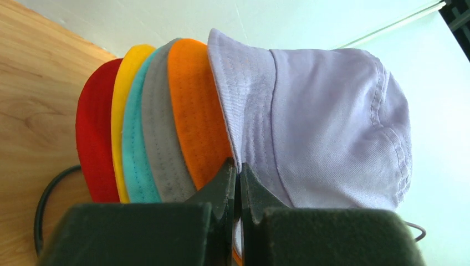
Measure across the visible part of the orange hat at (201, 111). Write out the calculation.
True span ≈ 2.6 cm
Edges: (174, 118), (220, 107)
Span in pixels = √((220 − 174)² + (118 − 107)²) = 47 px
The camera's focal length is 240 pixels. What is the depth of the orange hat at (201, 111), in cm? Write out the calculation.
Depth = focal length × true span / span in pixels = 240 × 2.6 / 47 = 13.3 cm
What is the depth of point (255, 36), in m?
0.578
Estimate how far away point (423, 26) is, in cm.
85.7
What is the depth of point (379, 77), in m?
0.174
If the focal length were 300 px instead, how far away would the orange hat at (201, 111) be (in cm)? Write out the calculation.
Depth = focal length × true span / span in pixels = 300 × 2.6 / 47 = 16.6 cm
